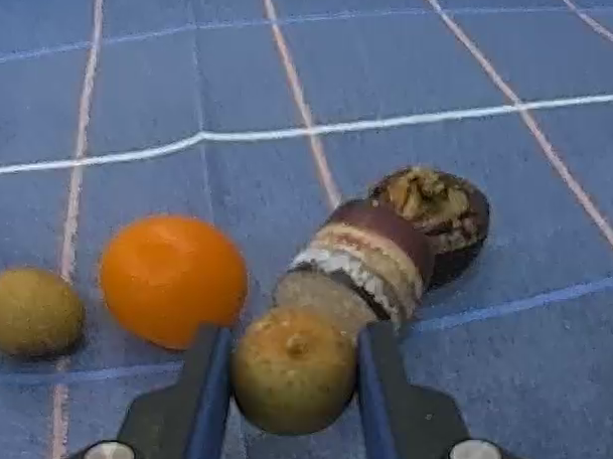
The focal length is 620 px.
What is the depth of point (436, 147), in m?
0.22
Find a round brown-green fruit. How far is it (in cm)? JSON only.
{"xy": [33, 313], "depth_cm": 14.5}
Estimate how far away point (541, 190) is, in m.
0.21
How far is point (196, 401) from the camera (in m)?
0.09
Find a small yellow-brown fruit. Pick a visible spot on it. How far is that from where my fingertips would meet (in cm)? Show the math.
Where the fingertips would meet: pixel (291, 346), depth ~ 13.1 cm
Small yellow-brown fruit: pixel (290, 358), depth ~ 10.8 cm
Ahead = object depth - fingertip depth = 10.8 - 13.1 = -2.3 cm
Right of the fingertips ~ 0.0 cm
Down from the fingertips ~ -0.4 cm
Total distance = sqrt(ahead**2 + right**2 + down**2) = sqrt((-2.3)**2 + 0.0**2 + (-0.4)**2) = 2.3 cm
